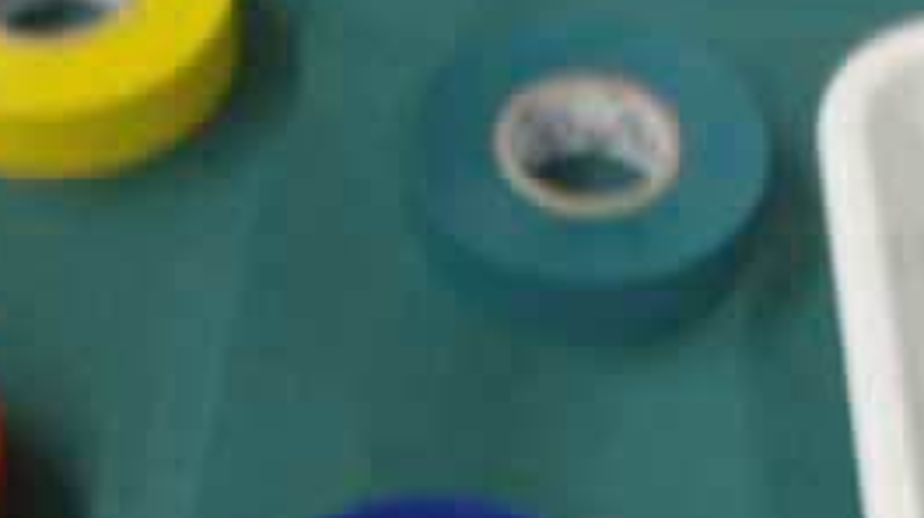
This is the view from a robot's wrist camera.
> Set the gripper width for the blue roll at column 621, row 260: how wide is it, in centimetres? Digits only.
6.7
